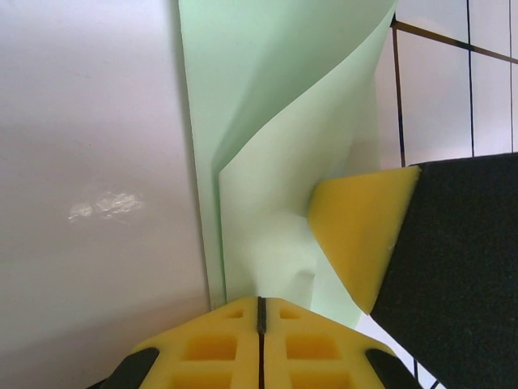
the paper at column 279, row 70 forward separation from fingertips along the approach axis = 4.1 cm
the paper offset from gripper (L/R) = 0.5 cm to the right
